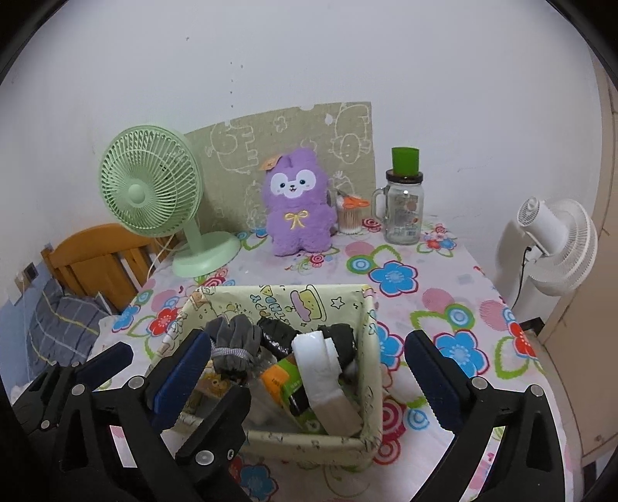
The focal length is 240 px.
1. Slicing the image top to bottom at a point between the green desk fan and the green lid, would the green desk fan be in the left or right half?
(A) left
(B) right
A
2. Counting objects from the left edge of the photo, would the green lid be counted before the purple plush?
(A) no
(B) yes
A
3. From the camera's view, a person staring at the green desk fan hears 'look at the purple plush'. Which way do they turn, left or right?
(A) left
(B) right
B
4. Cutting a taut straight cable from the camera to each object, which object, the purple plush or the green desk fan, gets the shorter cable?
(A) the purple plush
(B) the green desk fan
B
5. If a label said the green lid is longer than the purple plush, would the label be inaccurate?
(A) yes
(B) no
A
